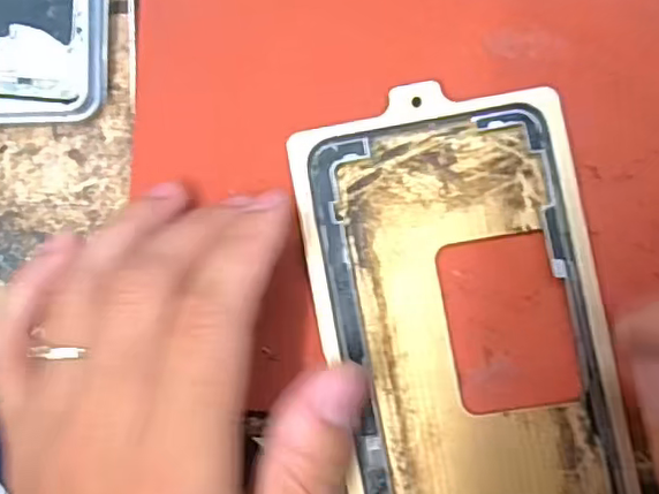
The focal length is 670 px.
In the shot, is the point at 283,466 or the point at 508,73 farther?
the point at 508,73

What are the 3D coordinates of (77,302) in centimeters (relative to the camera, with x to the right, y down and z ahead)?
(-7.1, 1.6, 17.9)

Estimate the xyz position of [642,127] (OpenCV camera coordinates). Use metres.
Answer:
(0.097, -0.038, 0.231)

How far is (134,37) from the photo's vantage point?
22.3cm

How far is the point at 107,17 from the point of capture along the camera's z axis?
220mm

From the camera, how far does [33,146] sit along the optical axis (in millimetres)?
224

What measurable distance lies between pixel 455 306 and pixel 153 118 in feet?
0.387

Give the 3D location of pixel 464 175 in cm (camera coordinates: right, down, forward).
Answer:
(4.2, -2.3, 22.6)

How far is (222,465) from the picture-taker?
167 millimetres

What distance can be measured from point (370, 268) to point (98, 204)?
96 mm

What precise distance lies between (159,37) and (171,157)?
42 mm

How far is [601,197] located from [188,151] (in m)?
0.134

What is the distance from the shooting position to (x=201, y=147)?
224 mm

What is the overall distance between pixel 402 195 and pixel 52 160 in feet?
0.399

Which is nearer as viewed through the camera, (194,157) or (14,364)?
(14,364)

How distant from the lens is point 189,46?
0.737 ft

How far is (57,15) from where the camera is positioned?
219 millimetres

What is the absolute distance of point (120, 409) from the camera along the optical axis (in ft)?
0.545

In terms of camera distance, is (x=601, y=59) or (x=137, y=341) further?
(x=601, y=59)

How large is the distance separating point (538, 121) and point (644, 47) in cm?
4.3

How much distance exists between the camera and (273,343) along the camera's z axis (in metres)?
0.223
